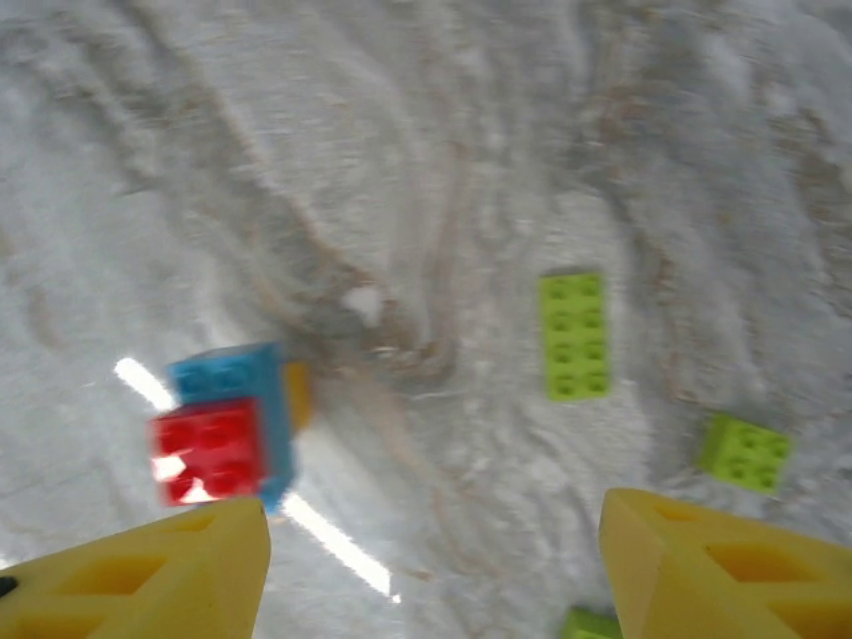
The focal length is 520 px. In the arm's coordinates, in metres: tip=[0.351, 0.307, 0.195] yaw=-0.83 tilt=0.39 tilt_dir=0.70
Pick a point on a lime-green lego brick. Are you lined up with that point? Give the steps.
Lime-green lego brick: at (573, 298)
Spot straight below the gripper: (424, 370)
Offset right in the image ~ 0.076 m
Offset up in the image ~ 0.037 m
Image right, in the arm's axes = (cos(yaw), sin(yaw)) = (cos(-0.83), sin(-0.83)) = (0.675, -0.738)
Image up, in the arm's axes = (-sin(yaw), cos(yaw)) = (0.738, 0.675)
Move = offset right * image right + offset up * image up = 0.076 * (0.675, -0.738) + 0.037 * (0.738, 0.675) = (0.079, -0.031) m
Target = tip + move = (0.351, 0.307) + (0.079, -0.031) = (0.430, 0.276) m
Distance to move = sqrt(0.079**2 + (-0.031)**2) = 0.085 m
Lined up (within 0.02 m)? 0.085 >= 0.02, so no
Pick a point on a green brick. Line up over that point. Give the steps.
Green brick: at (583, 619)
Spot straight below the gripper: (424, 370)
Offset right in the image ~ 0.084 m
Offset up in the image ~ -0.136 m
Image right, in the arm's axes = (cos(yaw), sin(yaw)) = (cos(-0.83), sin(-0.83)) = (0.675, -0.738)
Image up, in the arm's axes = (-sin(yaw), cos(yaw)) = (0.738, 0.675)
Move = offset right * image right + offset up * image up = 0.084 * (0.675, -0.738) + (-0.136) * (0.738, 0.675) = (-0.044, -0.154) m
Target = tip + move = (0.351, 0.307) + (-0.044, -0.154) = (0.307, 0.153) m
Distance to move = sqrt((-0.044)**2 + (-0.154)**2) = 0.160 m
Already lined up (within 0.02 m)? 0.160 >= 0.02, so no
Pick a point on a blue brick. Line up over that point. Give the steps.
Blue brick: at (234, 372)
Spot straight below the gripper: (424, 370)
Offset right in the image ~ -0.071 m
Offset up in the image ~ 0.012 m
Image right, in the arm's axes = (cos(yaw), sin(yaw)) = (cos(-0.83), sin(-0.83)) = (0.675, -0.738)
Image up, in the arm's axes = (-sin(yaw), cos(yaw)) = (0.738, 0.675)
Move = offset right * image right + offset up * image up = -0.071 * (0.675, -0.738) + 0.012 * (0.738, 0.675) = (-0.039, 0.060) m
Target = tip + move = (0.351, 0.307) + (-0.039, 0.060) = (0.312, 0.367) m
Distance to move = sqrt((-0.039)**2 + 0.060**2) = 0.072 m
Already lined up (within 0.02 m)? 0.072 >= 0.02, so no
